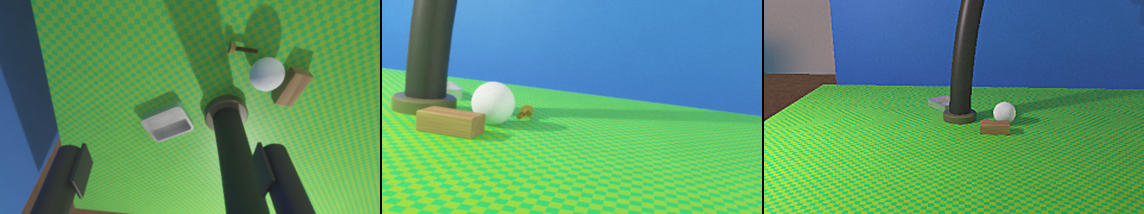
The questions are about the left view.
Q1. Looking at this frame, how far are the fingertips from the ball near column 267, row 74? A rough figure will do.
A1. About 318 millimeters.

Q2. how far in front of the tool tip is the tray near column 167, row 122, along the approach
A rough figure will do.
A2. About 301 millimeters.

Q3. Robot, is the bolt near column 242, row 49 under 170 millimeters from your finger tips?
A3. No.

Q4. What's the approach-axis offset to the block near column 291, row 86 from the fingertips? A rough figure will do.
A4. About 278 millimeters.

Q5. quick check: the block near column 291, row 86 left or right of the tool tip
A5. Right.

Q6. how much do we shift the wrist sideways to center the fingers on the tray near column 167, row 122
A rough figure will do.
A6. 4 millimeters to the left.

